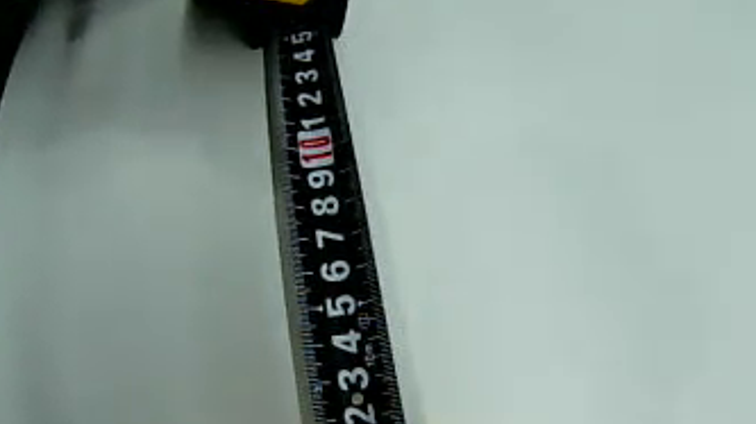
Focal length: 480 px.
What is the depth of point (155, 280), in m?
0.143
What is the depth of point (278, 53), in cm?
15.9
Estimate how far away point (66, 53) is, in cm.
17.7
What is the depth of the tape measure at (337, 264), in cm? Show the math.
Actual size ≈ 2.4 cm
Edges: (285, 275), (374, 258)
Size in the image = √((374 − 285)² + (275 − 258)²) = 91 px
Distance from the camera = focal length × actual size / size in the image = 480 × 2.4 / 91 = 12.7 cm
